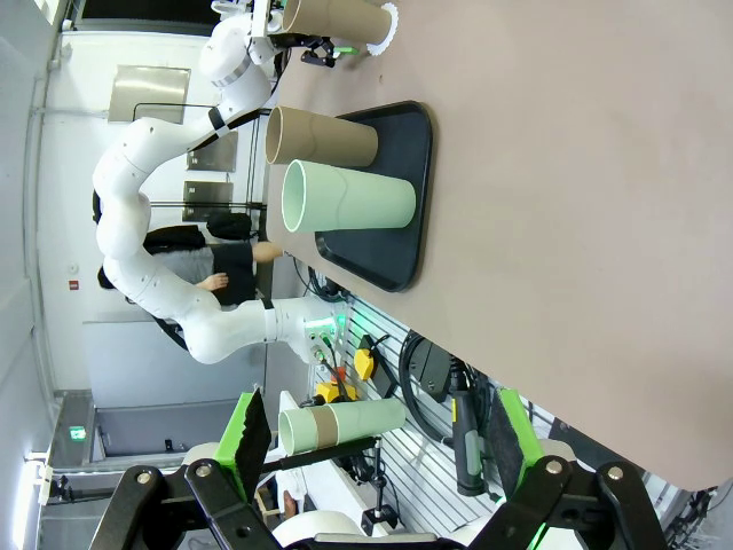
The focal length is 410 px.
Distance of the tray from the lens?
The camera sees the tray at a depth of 610 mm.
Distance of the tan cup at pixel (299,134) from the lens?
The camera sees the tan cup at pixel (299,134) at a depth of 541 mm.
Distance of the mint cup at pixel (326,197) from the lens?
The camera sees the mint cup at pixel (326,197) at a depth of 460 mm.
